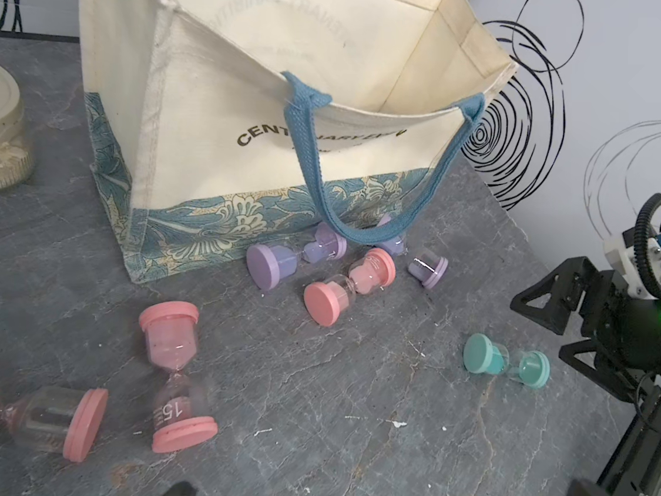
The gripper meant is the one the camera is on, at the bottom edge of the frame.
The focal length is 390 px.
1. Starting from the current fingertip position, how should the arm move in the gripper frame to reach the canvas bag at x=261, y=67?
I can touch the canvas bag with my fingertips by moving 0.065 meters left, 0.083 meters up and 0.178 meters forward.
